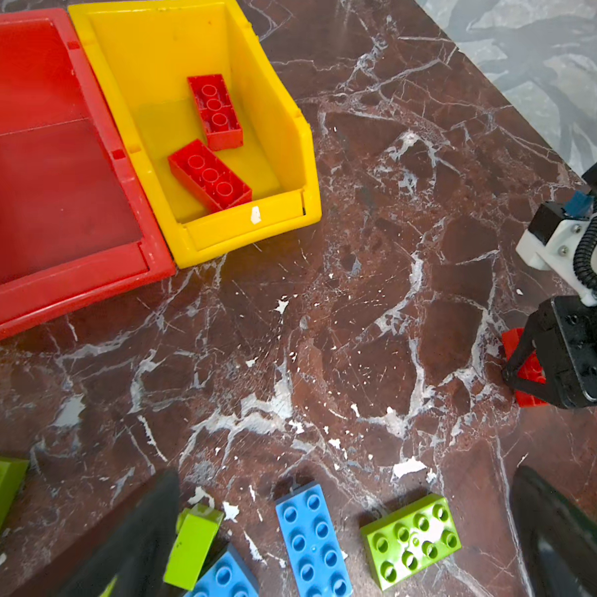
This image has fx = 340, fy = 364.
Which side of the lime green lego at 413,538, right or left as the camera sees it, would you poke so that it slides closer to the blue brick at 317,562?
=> right
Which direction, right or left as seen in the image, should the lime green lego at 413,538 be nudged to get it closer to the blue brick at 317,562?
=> left
